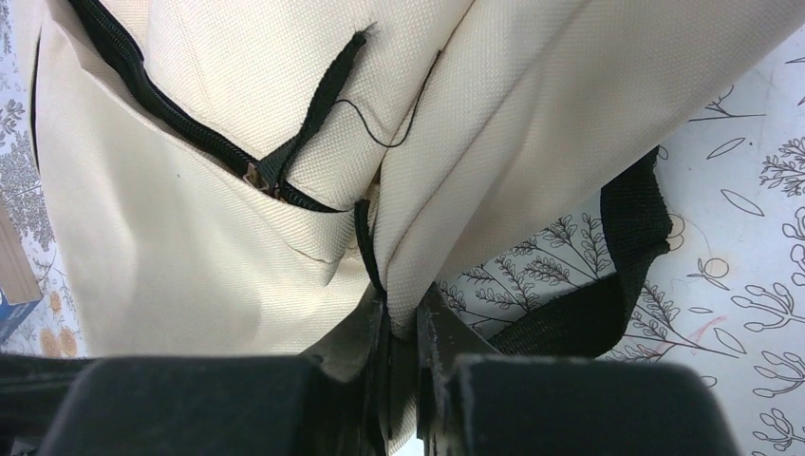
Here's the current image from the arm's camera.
Checking alignment with the black strap at column 574, row 327: does the arm go left or right?
right
lateral offset of the zipper at column 116, row 45 from the gripper fingers, in meters?
0.14m left
Forward gap along the gripper's axis between gripper tips and the zipper at column 116, row 45, in meters?
approx. 0.11m
Tell me whether the bag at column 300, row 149 is left or right of the end effector.
left
